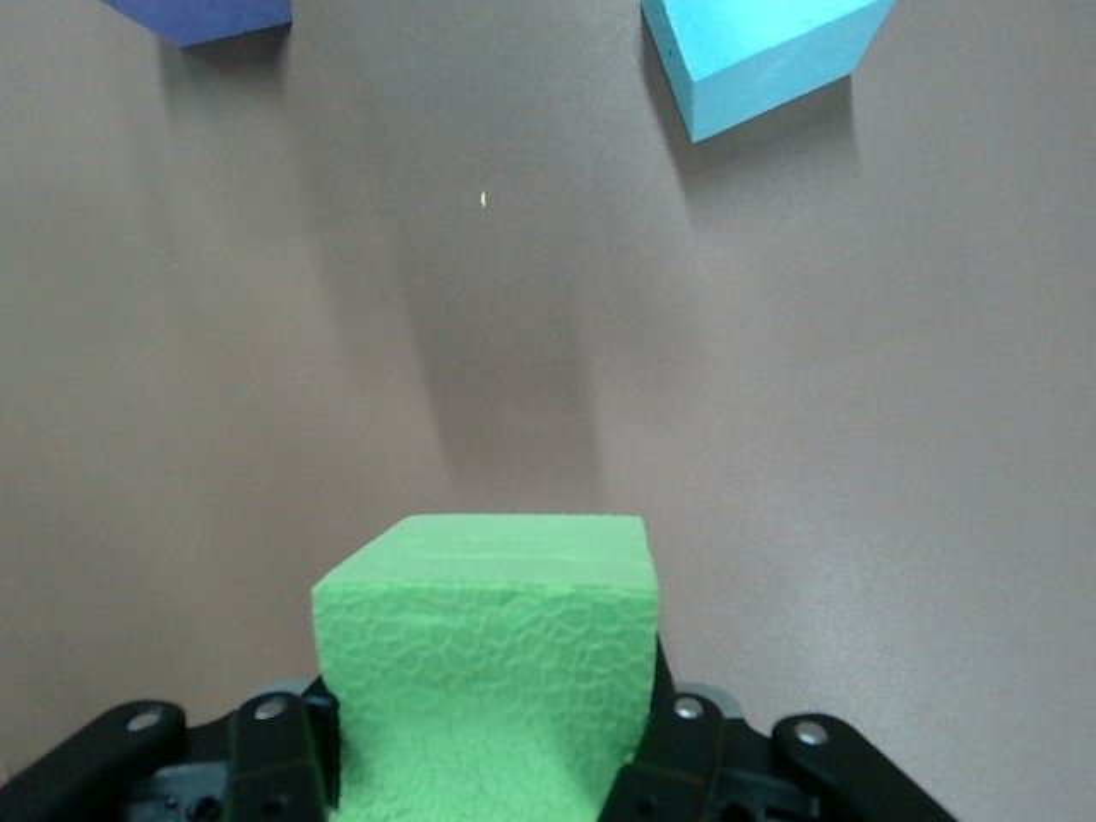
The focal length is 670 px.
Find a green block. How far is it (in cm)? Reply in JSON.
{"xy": [485, 641], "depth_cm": 11.1}
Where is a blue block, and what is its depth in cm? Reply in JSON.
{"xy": [740, 59], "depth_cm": 19.2}
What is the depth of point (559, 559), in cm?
12.5
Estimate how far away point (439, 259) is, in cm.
27.7
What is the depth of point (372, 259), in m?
0.283
